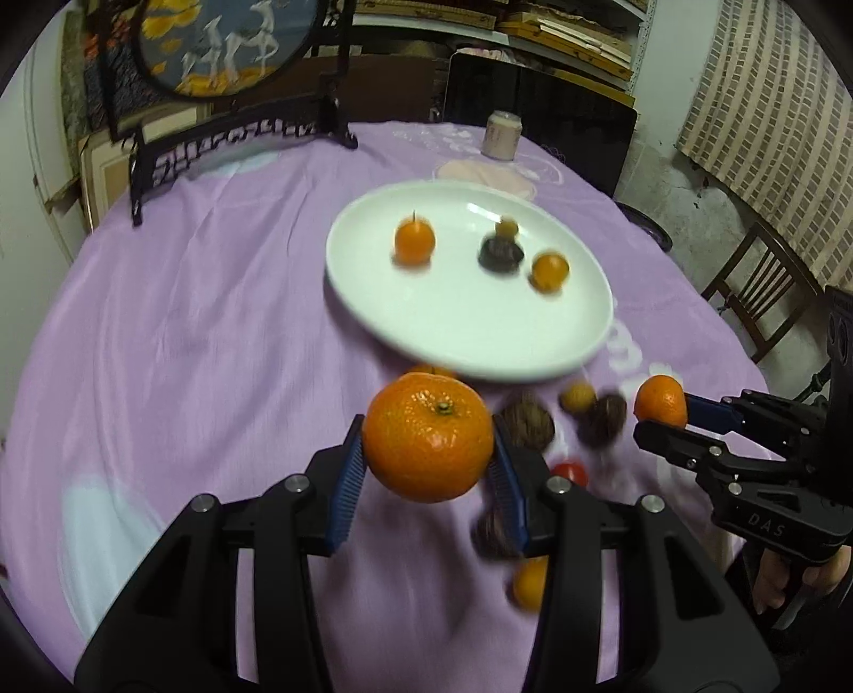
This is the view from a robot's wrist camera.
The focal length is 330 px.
A grasp on the large orange at (x=427, y=441) requires a jaw opening of about 0.042 meters.
In this photo, of the white plate and the large orange at (x=427, y=441), the more distant one is the white plate.
Taking depth into account, the large orange at (x=427, y=441) and the white plate at (x=457, y=316) are 0.171 meters apart.
